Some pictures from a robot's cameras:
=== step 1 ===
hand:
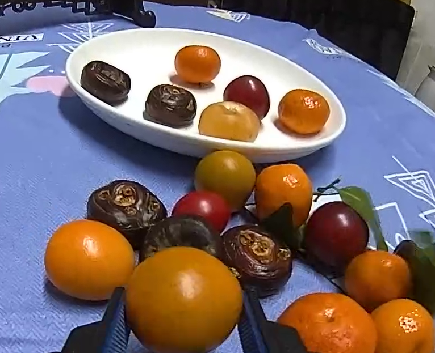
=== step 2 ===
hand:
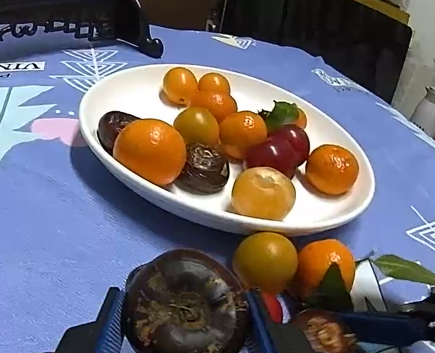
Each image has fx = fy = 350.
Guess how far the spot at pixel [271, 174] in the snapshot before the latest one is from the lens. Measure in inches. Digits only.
7.8
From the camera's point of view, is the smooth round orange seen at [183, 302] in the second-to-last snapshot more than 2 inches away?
yes
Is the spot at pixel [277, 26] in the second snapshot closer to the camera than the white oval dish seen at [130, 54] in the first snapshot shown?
no
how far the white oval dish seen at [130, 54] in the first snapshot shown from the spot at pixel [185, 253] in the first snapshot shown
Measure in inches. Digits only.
12.0
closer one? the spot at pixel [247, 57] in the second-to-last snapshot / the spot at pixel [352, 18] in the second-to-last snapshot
spot at pixel [247, 57] in the second-to-last snapshot
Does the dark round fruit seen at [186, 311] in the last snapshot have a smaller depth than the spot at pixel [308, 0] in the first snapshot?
yes
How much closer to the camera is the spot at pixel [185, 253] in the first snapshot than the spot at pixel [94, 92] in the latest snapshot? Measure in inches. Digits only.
6.8
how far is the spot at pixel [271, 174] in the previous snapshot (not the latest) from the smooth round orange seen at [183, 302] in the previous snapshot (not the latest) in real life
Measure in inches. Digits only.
4.6
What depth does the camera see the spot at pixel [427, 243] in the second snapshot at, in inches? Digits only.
11.4
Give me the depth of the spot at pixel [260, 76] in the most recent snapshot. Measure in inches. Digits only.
21.2
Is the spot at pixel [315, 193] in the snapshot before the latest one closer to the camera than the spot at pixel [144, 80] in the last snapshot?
yes
